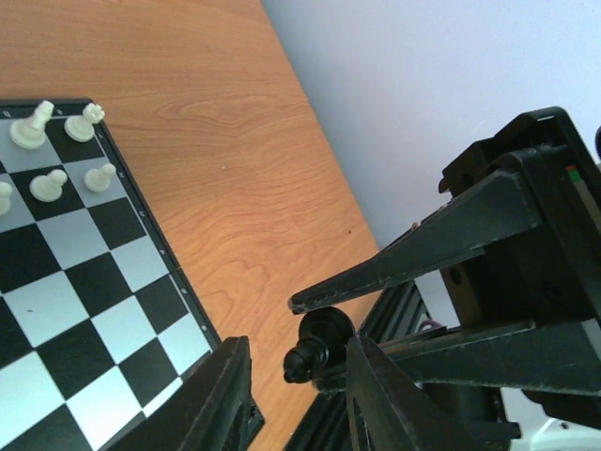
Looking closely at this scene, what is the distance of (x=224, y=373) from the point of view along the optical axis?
0.071m

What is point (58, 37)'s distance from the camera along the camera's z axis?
0.282m

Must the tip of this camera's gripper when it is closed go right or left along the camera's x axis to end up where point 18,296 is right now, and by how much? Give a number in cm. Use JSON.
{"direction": "left", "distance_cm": 14.8}

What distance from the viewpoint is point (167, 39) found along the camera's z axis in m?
0.380

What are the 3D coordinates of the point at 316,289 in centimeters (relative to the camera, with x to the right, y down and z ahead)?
(0.6, 1.9, 11.3)

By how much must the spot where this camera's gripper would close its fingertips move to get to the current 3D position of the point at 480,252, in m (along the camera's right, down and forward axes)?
(0.054, -0.027, 0.014)

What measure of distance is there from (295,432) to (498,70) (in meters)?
0.552

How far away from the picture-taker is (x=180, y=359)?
253mm

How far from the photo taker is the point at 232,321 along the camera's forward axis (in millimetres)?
322

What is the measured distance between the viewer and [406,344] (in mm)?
113

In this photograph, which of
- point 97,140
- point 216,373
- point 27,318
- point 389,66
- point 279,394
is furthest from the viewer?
point 389,66

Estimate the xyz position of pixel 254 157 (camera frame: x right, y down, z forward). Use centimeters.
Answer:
(-4.9, -8.2, 43.2)

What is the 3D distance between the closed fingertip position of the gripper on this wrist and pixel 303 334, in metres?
0.017

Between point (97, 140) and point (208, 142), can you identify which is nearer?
point (97, 140)

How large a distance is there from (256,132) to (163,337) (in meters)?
0.283

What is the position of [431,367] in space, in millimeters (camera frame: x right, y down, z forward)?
(38, 40, 103)

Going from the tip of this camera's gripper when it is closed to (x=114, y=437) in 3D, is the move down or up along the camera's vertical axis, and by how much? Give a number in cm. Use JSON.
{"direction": "down", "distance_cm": 8.4}

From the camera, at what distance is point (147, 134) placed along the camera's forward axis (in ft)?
1.043

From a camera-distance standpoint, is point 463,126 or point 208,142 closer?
point 208,142

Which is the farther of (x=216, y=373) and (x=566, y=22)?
(x=566, y=22)

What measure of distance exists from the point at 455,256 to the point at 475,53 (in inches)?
21.89

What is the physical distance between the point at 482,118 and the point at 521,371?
1.814 ft

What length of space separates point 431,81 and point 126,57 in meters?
0.453

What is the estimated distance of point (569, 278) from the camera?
0.099 m

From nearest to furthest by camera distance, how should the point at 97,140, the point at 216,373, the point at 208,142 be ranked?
the point at 216,373 < the point at 97,140 < the point at 208,142

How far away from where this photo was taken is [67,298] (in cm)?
21.0

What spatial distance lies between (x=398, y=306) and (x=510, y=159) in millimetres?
520
